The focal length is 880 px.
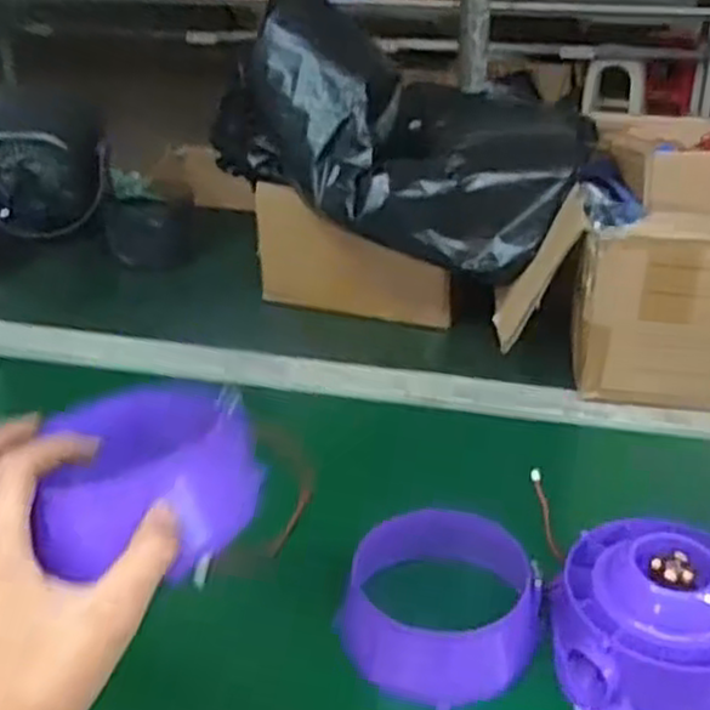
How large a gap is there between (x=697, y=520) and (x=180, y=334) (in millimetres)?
636

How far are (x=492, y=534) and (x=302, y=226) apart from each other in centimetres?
45.9

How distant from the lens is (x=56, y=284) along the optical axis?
111.5cm

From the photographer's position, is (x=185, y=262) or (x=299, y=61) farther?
(x=185, y=262)

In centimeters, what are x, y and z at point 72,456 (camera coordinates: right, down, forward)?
(-13.1, 4.7, 41.8)

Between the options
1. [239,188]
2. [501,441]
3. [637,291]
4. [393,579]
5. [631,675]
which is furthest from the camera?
[239,188]

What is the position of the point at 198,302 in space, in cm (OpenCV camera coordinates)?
(-19.3, -6.5, 109.3)

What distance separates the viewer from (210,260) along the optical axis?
3.564 ft

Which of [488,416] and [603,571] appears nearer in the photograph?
[603,571]

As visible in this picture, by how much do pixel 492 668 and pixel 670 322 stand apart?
1.166ft

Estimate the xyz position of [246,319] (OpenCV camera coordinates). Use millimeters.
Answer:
(-132, -43, 1078)

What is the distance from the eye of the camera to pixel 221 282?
108.5cm

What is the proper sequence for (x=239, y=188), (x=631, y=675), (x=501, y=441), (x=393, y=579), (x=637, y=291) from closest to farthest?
(x=631, y=675), (x=393, y=579), (x=637, y=291), (x=501, y=441), (x=239, y=188)

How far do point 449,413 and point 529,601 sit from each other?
11.46 inches

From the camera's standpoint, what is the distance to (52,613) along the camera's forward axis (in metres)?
0.365

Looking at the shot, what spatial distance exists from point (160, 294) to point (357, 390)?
384mm

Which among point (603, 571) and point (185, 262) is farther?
point (185, 262)

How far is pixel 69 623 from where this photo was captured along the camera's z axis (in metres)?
0.364

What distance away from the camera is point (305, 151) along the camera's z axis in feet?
2.625

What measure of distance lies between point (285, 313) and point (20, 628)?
71.7cm

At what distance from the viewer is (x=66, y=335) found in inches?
36.18

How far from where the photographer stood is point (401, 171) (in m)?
0.799

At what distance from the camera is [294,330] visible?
3.464 ft
